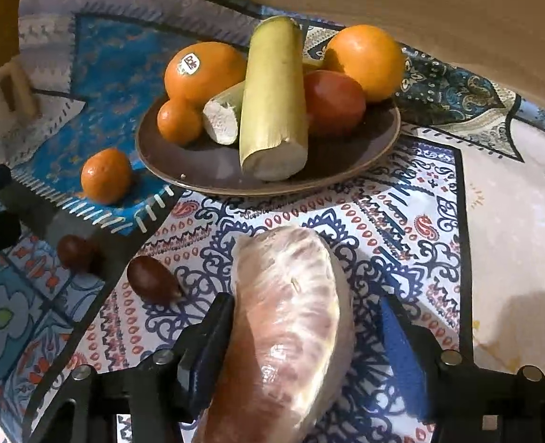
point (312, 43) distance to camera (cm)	26.7
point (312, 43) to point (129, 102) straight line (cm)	19.9
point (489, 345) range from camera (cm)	9.2
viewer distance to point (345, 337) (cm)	8.7
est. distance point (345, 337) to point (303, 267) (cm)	3.0
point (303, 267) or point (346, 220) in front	point (303, 267)
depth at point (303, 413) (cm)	7.1
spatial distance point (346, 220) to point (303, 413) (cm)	9.8
